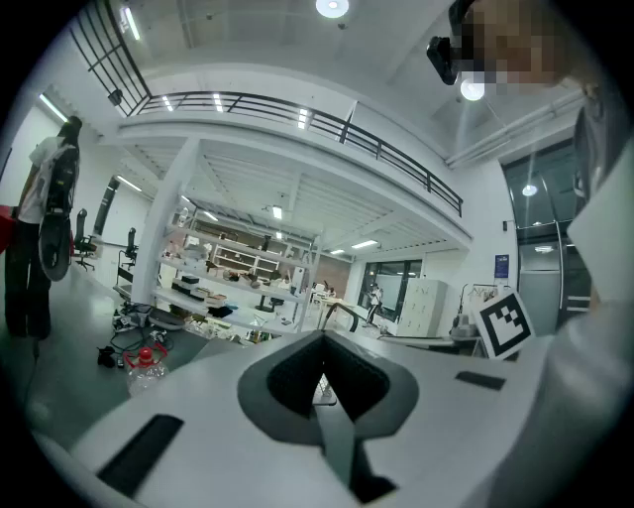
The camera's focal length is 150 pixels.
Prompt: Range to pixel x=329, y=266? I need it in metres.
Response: 5.826 metres

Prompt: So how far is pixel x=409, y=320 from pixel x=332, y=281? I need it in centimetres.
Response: 320.5 centimetres

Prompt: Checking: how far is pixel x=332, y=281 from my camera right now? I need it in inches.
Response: 229.3 inches

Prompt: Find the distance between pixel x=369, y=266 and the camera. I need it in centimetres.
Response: 558.1 centimetres

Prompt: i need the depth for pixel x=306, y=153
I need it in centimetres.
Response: 169.5 centimetres

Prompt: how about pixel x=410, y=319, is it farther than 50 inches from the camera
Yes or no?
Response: Yes

